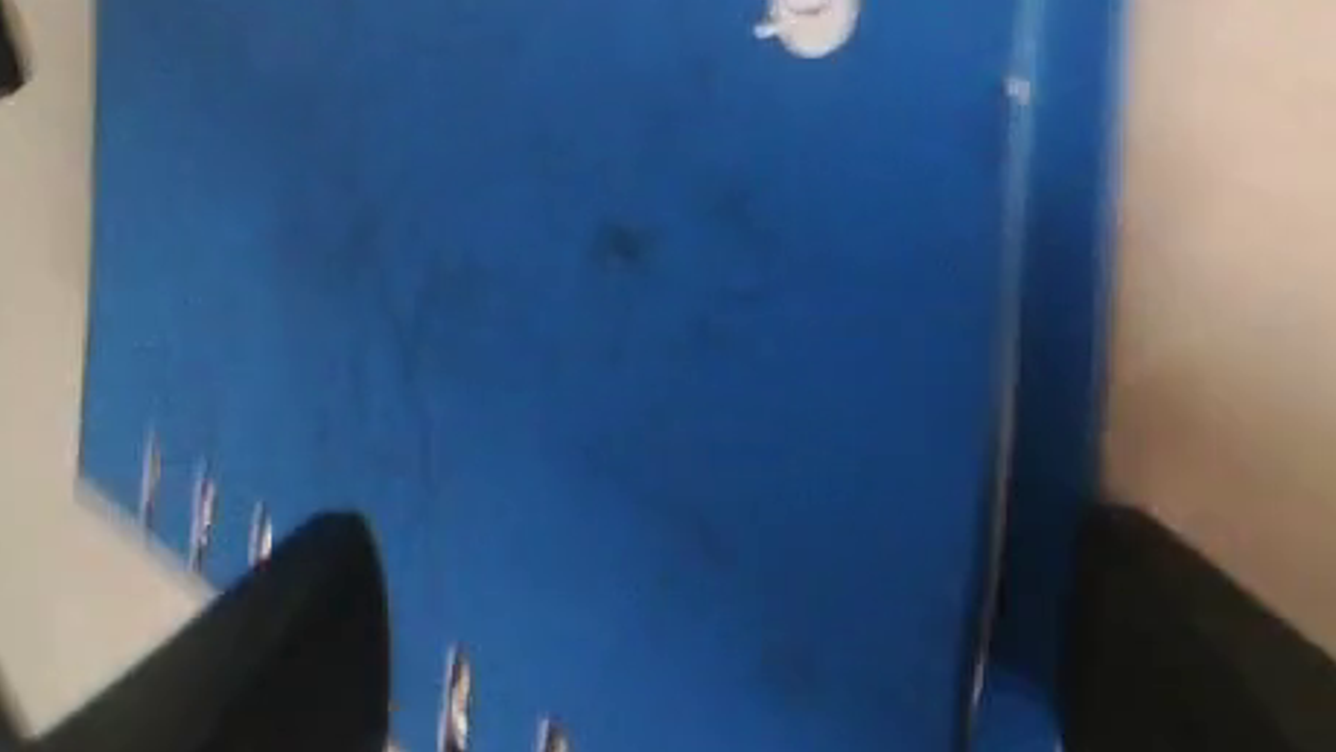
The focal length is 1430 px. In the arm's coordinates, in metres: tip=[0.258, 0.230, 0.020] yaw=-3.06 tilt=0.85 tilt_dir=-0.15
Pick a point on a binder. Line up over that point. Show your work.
Binder: pixel (567, 118)
Going straight down, the gripper lands at: (812, 578)
Gap right in the picture: about -0.038 m
Gap up in the picture: about 0.037 m
Picture right, in the arm's axes = (cos(yaw), sin(yaw)) = (cos(-3.06), sin(-3.06)) = (-0.997, -0.082)
Picture up, in the arm's axes = (-sin(yaw), cos(yaw)) = (0.082, -0.997)
Move = gap right * picture right + gap up * picture up = -0.038 * (-0.997, -0.082) + 0.037 * (0.082, -0.997) = (0.041, -0.034) m
New position = tip + move = (0.258, 0.230) + (0.041, -0.034) = (0.299, 0.196) m
Distance to move = sqrt(0.041^2 + (-0.034)^2) = 0.053 m
Lined up to begin with (within 0.02 m)? 0.053 >= 0.02, so no
